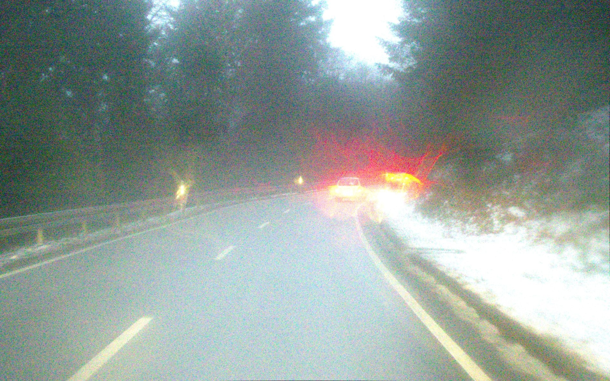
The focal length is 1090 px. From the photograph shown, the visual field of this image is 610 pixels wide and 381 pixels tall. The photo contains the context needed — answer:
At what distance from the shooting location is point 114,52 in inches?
2340

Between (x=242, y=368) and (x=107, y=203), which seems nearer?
(x=242, y=368)

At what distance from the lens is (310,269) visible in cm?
1849

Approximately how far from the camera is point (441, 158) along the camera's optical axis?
58538 millimetres

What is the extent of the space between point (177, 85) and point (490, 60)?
22965 millimetres

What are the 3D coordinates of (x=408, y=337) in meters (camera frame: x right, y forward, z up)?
(1.02, 10.46, -1.44)

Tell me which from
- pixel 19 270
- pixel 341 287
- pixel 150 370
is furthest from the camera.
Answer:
pixel 19 270

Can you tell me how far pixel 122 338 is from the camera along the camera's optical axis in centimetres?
1016

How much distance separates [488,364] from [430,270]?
8.93m

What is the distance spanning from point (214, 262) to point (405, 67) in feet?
116

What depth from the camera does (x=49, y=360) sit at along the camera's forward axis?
8.89 m

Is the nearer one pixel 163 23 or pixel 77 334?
pixel 77 334

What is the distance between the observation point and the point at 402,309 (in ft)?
41.1

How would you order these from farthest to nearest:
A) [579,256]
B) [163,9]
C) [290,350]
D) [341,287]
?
1. [163,9]
2. [579,256]
3. [341,287]
4. [290,350]

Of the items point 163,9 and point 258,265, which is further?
point 163,9

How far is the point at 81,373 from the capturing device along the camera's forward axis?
8.26 meters

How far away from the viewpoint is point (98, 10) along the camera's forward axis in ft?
194

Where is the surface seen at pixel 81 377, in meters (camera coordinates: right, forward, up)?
(-1.65, 8.13, -1.42)

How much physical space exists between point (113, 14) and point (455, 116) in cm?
1962

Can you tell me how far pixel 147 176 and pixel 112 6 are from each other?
1015 cm

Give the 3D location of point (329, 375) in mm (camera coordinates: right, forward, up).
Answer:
(209, 8446, -1458)

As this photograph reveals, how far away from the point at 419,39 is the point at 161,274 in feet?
124

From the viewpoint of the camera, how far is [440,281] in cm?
1629
